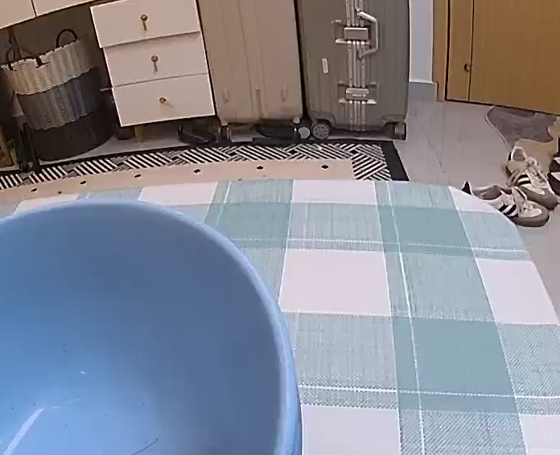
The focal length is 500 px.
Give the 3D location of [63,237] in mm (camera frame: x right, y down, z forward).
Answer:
(-86, 1, 185)

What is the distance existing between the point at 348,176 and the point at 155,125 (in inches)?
34.13

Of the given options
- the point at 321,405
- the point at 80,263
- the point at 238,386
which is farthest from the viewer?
the point at 321,405

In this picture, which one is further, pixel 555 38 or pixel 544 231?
pixel 555 38

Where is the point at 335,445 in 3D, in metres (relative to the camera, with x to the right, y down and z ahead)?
(0.034, 0.121, 0.259)

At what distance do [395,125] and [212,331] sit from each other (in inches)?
69.56

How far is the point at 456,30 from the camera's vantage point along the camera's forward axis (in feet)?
6.813

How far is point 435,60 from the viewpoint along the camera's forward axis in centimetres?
217.5

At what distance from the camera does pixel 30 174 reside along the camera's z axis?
182.9 centimetres

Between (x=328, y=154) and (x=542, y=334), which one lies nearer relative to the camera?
(x=542, y=334)

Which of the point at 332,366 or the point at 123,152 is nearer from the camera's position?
the point at 332,366

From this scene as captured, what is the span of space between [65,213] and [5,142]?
7.215ft

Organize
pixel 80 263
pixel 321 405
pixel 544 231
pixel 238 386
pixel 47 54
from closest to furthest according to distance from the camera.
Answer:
pixel 238 386, pixel 80 263, pixel 321 405, pixel 544 231, pixel 47 54

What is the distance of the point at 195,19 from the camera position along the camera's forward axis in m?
1.617

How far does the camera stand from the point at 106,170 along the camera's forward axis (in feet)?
5.760

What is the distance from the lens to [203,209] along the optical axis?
0.485 m

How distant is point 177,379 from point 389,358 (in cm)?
18.0

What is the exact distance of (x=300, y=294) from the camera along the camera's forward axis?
14.56 inches

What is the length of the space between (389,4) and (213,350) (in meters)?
1.652

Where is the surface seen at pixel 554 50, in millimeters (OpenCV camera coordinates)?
(1330, -959, 2047)

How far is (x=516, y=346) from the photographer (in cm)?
31.8

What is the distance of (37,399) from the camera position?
0.616ft

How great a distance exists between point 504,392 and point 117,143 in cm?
192.2
